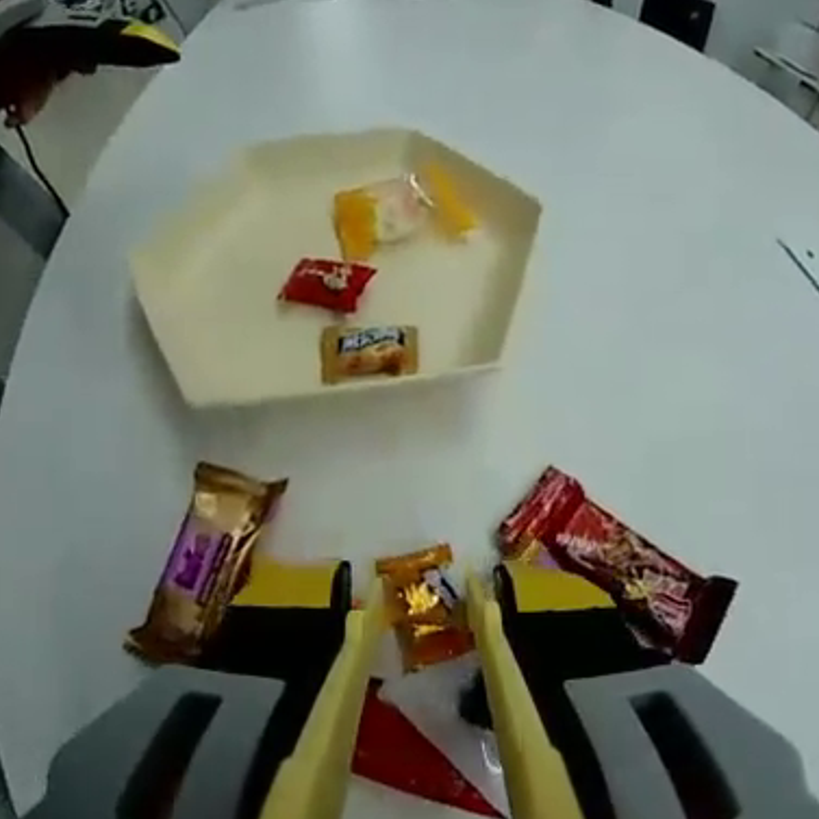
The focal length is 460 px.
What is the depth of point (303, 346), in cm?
20.5
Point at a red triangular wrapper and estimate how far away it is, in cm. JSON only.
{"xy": [400, 754], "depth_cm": 10.3}
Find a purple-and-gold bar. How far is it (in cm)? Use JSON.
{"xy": [203, 533], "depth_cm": 13.9}
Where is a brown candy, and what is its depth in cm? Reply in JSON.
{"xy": [368, 353], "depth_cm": 19.3}
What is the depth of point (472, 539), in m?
0.161
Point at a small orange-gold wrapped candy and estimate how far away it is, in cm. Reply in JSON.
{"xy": [424, 609], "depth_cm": 13.7}
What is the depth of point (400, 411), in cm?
19.3
